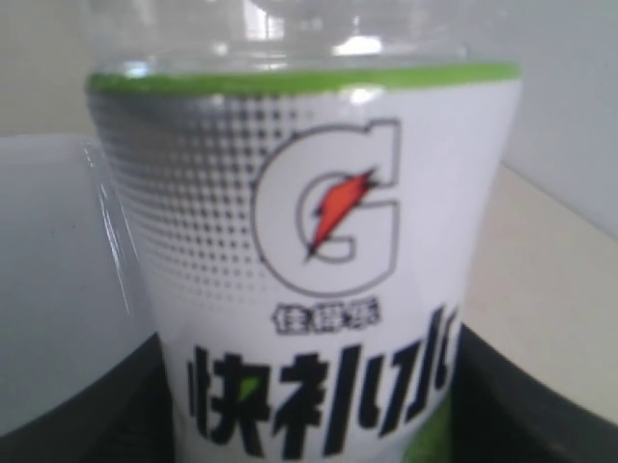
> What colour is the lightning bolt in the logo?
Red, or orange-red.
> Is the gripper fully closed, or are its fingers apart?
Its fingers are apart.
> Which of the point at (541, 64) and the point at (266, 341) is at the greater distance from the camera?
The point at (541, 64), by depth.
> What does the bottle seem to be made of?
Clear plastic.
